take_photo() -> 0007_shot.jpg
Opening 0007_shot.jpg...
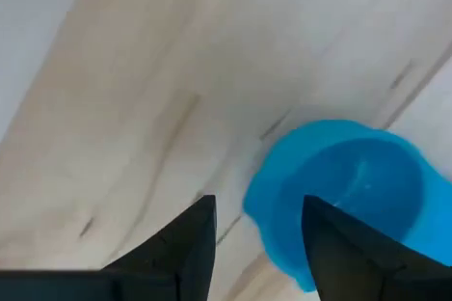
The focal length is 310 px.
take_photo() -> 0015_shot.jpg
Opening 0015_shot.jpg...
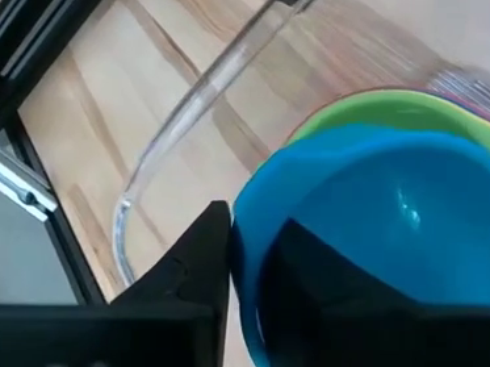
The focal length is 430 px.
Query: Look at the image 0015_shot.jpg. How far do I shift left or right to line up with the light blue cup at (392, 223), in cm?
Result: right: 3.6 cm
